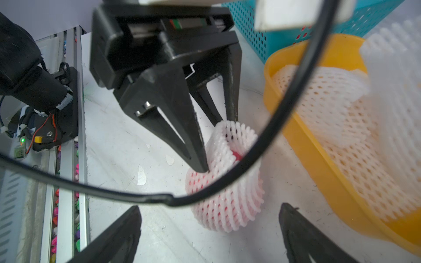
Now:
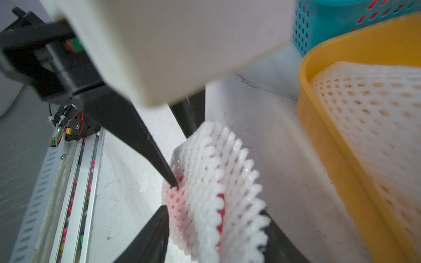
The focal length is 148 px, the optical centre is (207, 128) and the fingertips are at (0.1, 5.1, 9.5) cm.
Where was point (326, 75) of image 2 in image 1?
[281, 74]
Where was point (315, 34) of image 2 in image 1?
[270, 45]
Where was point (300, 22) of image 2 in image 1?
[260, 35]
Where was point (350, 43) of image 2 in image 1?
[293, 52]
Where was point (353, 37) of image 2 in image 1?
[295, 48]
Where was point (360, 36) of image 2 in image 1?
[299, 48]
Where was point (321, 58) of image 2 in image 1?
[277, 62]
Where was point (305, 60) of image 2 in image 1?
[268, 62]
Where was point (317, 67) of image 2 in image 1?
[275, 68]
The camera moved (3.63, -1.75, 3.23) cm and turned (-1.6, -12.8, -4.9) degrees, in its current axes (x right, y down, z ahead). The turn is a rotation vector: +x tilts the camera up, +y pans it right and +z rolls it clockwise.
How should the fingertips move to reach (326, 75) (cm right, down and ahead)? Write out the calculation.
Same point in image 1: (281, 74)
Lens distortion: small
Without the rotation = (281, 74) rotated by (1.6, 12.8, 4.9) degrees = (335, 69)
Shift in x = 335 - 326 = 9 px, too small to triangulate
Estimated depth ≈ 15.5 cm
Right of the camera ≈ 12.5 cm
Down from the camera ≈ -5.1 cm
From the fingertips = (right, down, depth) - fingertips = (12.5, -5.1, 15.5) - (0.1, 5.1, 9.5) = (12.4, -10.2, 6.0) cm
If I closed now, would that point be between the fingertips? no
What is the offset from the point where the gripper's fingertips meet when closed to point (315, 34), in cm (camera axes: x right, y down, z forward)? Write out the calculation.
Same point in image 1: (270, 45)
Lens distortion: small, but non-square pixels can throw off triangulation
Estimated depth ≈ 17.5 cm
Right of the camera ≈ 12.8 cm
Down from the camera ≈ -10.4 cm
From the fingertips = (right, down, depth) - fingertips = (12.8, -10.4, 17.5) - (0.1, 5.1, 9.5) = (12.7, -15.5, 8.0) cm
If I closed now, would that point be between the fingertips? no
